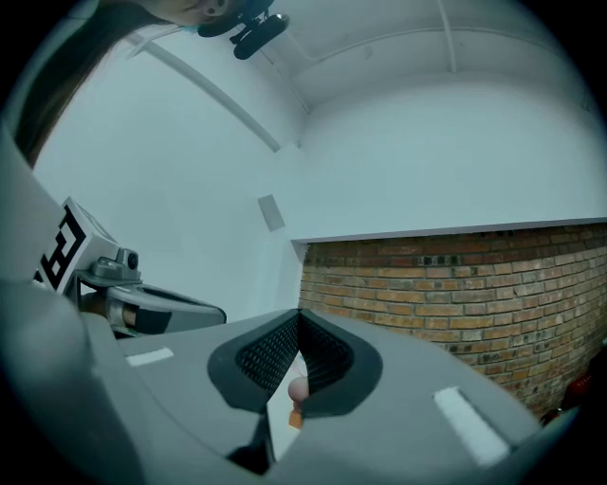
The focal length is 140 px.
Okay, the surface at (x=197, y=316) versus the surface at (x=347, y=221): which one's closer to the camera? the surface at (x=197, y=316)
Now determine: the surface at (x=332, y=206) or the surface at (x=299, y=165), which is farther from the camera? the surface at (x=299, y=165)
Say whether the surface at (x=215, y=313) is located less than 7 centimeters from the camera that shot this. no
Would you say the surface at (x=348, y=176) lies more than 30 centimeters from where the camera is? yes
If I'm looking through this camera, how far away is the surface at (x=354, y=154)? No need to be exact. approx. 83 centimeters
Checking: how far is the surface at (x=347, y=221) from the surface at (x=299, y=165)? No need to be exact. approx. 64 centimeters
